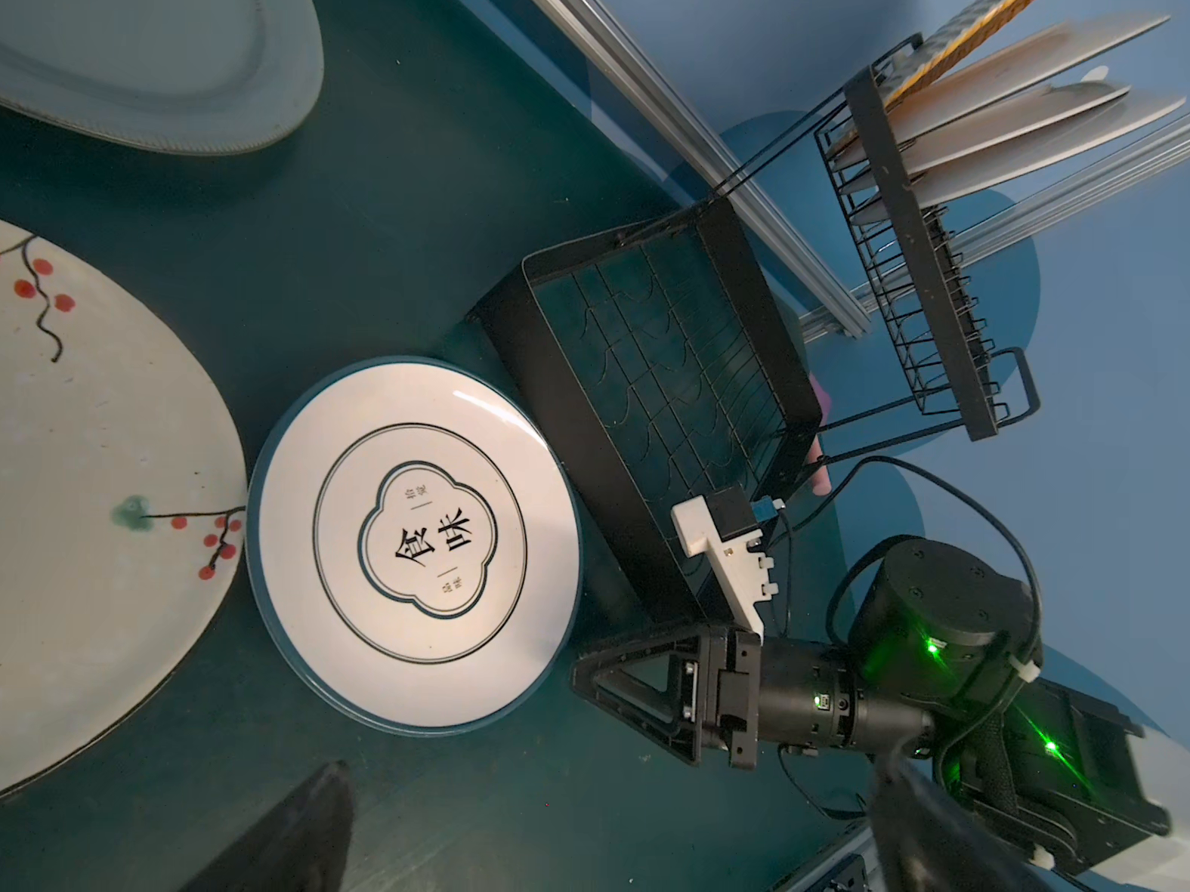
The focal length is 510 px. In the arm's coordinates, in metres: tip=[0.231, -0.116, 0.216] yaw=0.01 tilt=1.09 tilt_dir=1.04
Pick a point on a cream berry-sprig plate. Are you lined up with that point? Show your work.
Cream berry-sprig plate: pixel (38, 496)
Going straight down, the gripper lands at: (280, 747)
Gap right in the image ≈ -0.099 m
Gap up in the image ≈ 0.083 m
Image right, in the arm's axes = (cos(yaw), sin(yaw)) = (cos(0.01), sin(0.01)) = (1.000, 0.010)
Image up, in the arm's axes = (-sin(yaw), cos(yaw)) = (-0.010, 1.000)
Move = gap right × image right + gap up × image up = -0.099 × (1.000, 0.010) + 0.083 × (-0.010, 1.000) = (-0.100, 0.082) m
New position = tip + move = (0.231, -0.116) + (-0.100, 0.082) = (0.131, -0.034) m
Distance to move = √((-0.100)² + 0.082²) = 0.129 m
Lined up (within 0.02 m)? 0.129 ≥ 0.02, so no
